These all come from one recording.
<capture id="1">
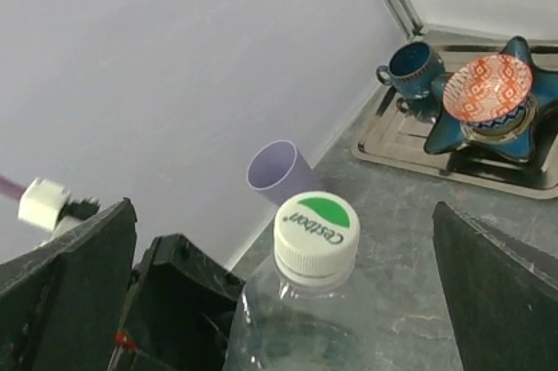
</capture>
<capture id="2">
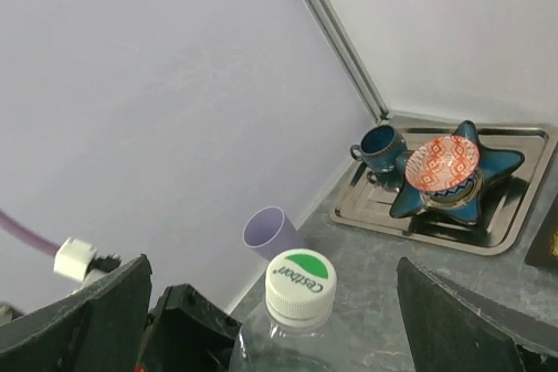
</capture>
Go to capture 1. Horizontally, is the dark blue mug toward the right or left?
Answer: right
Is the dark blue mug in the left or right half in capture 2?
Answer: right
